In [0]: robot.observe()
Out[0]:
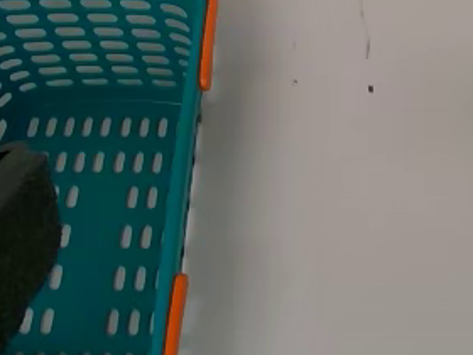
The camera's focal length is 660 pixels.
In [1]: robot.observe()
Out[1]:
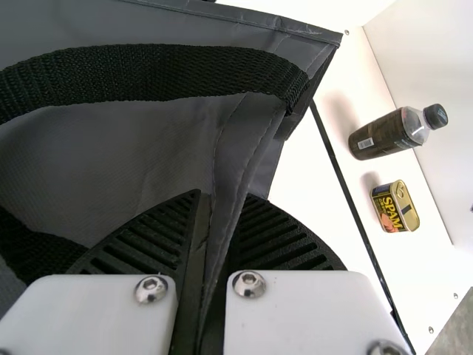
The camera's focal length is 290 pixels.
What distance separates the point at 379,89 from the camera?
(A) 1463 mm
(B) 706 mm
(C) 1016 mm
B
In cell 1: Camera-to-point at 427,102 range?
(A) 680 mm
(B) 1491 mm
A
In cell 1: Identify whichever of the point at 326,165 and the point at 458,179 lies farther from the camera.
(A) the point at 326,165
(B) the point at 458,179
B
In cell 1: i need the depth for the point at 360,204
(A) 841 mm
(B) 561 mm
B
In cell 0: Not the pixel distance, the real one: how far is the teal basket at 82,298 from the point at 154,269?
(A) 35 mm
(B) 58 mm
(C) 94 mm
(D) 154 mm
B
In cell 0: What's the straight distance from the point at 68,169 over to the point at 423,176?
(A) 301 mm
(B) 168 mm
A
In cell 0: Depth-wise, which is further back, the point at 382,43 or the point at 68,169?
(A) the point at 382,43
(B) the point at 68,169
B
